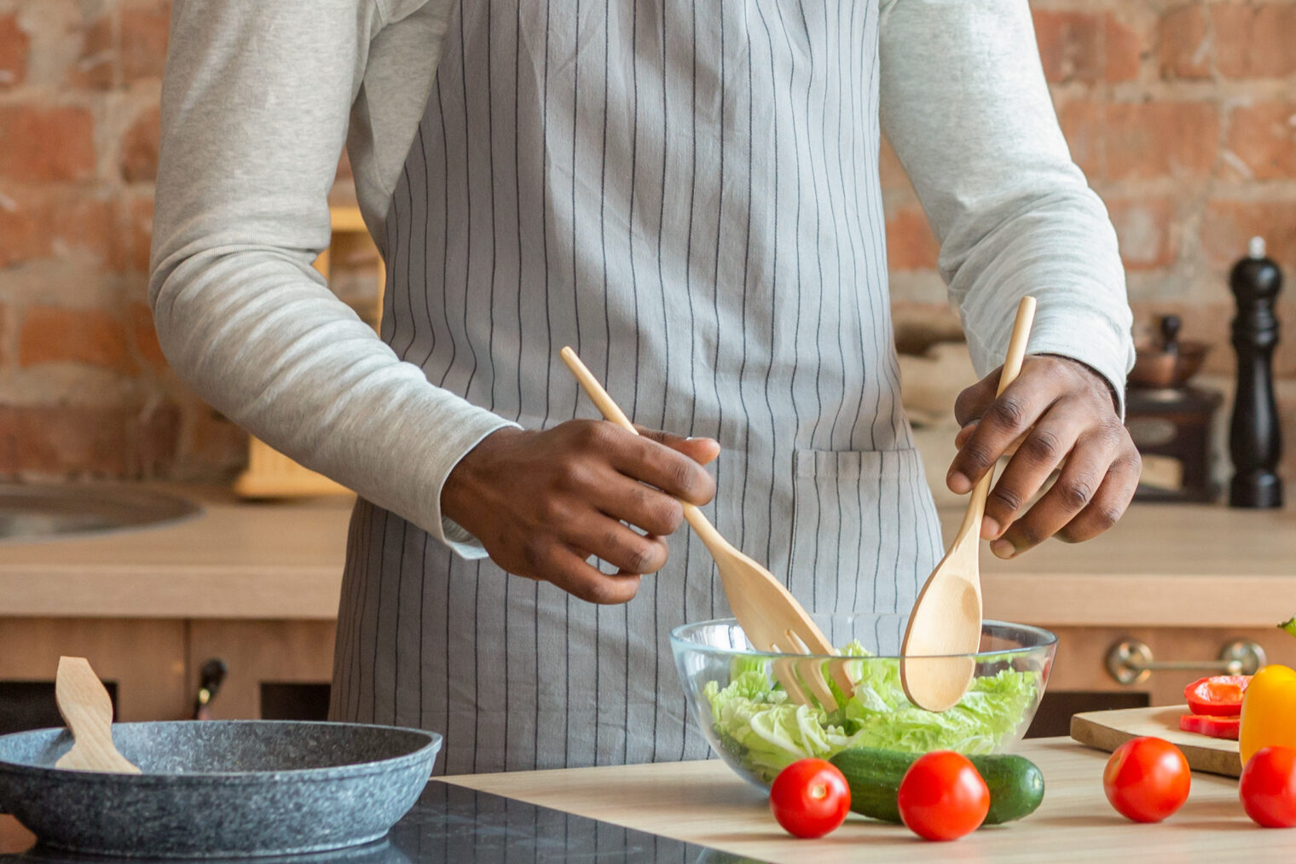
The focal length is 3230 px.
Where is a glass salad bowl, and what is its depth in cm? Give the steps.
Position in the image: (867, 698)
Edge pixels: (692, 698), (1042, 689)
Size in pixels = sqrt((1042 - 692)^2 + (698 - 689)^2) = 350 px
Physical size ≈ 23.4 cm
Distance = focal length * physical size / size in pixels = 3230 * 23.4 / 350 = 215.9 cm
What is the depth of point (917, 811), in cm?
202.5
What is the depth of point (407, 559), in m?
2.494
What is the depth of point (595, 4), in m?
2.489
